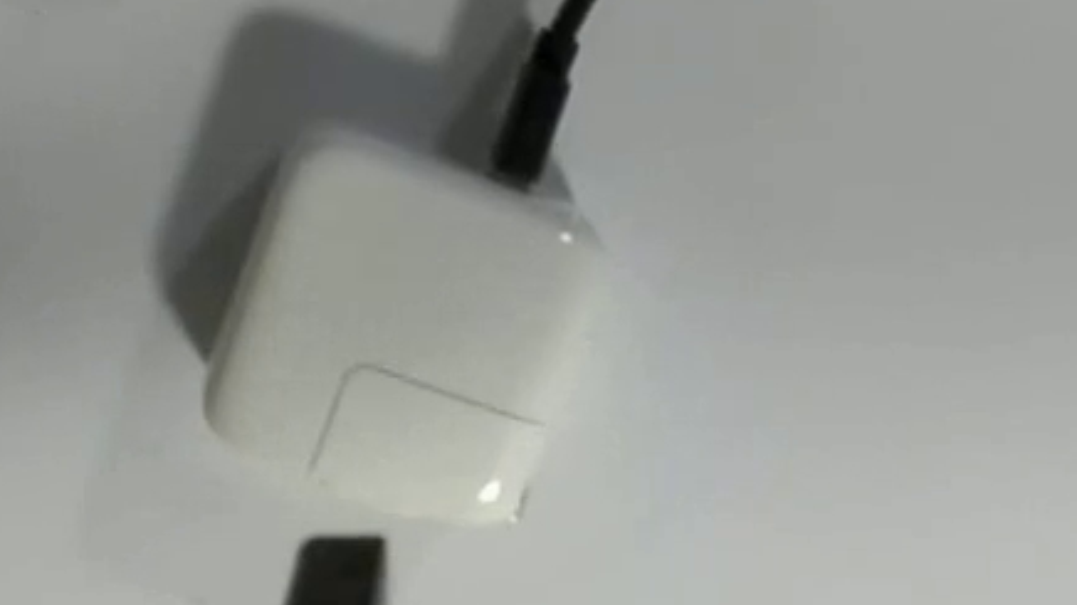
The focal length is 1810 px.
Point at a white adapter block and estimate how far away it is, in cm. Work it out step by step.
Position in the image: (418, 292)
Edges: (242, 276), (570, 392)
Size in the image = √((570 − 242)² + (392 − 276)²) = 348 px
Physical size ≈ 4.5 cm
Distance = focal length × physical size / size in the image = 1810 × 4.5 / 348 = 23.4 cm
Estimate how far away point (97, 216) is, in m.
0.258
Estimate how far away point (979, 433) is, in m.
0.277
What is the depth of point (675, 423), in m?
0.273
